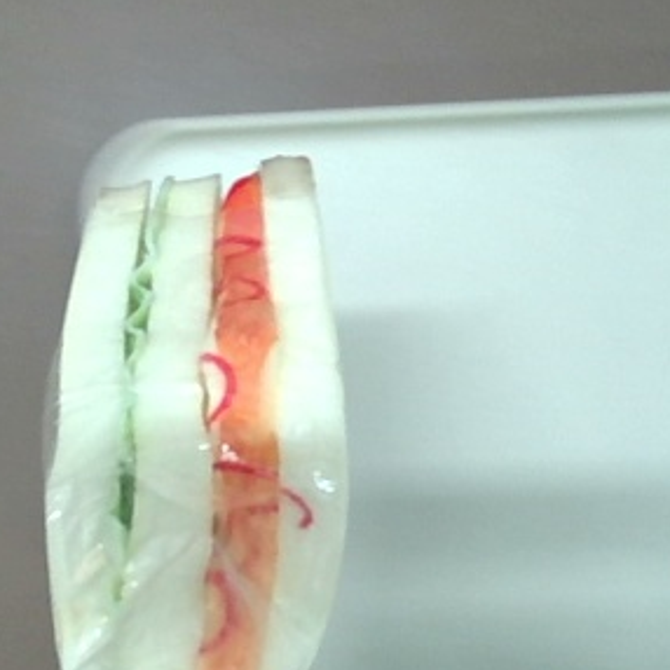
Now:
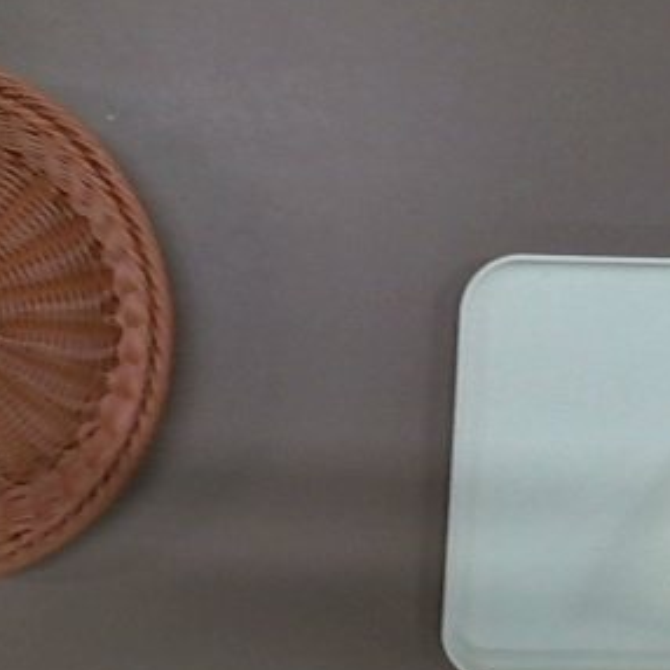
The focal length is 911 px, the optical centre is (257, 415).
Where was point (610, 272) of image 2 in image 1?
[320, 149]
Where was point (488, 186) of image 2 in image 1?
[120, 31]
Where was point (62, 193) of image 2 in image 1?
out of view
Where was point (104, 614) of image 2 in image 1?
out of view
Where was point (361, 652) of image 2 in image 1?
out of view
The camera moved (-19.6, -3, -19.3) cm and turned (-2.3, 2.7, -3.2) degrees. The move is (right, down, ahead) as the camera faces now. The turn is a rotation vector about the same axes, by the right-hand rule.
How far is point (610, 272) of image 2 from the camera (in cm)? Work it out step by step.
Same point in image 1: (320, 149)
Lens distortion: small
Corrected for the turn = (320, 149) rotated by (2.3, -2.7, 3.2) degrees = (293, 112)
Shift in x = 293 - 610 = -317 px
Pixels from centre = 293 - 257 = 36 px
Depth = (focal length * move right - pixels from centre * move ahead) / shift = (911 * (-19.6) - 36 * (-19.3)) / (-317) = (-17855.6 - (-694.8)) / (-317) = -17160.8 / (-317) = 54.1 cm
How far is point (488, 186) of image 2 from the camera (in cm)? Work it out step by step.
Same point in image 1: (120, 31)
Lens distortion: small
Corrected for the turn = (120, 31) rotated by (2.3, -2.7, 3.2) degrees = (96, -25)
Shift in x = 96 - 488 = -392 px
Pixels from centre = 96 - 257 = -161 px
Depth = (focal length * move right - pixels from centre * move ahead) / shift = (911 * (-19.6) - (-161) * (-19.3)) / (-392) = (-17855.6 - 3107.3) / (-392) = -20962.9 / (-392) = 53.5 cm
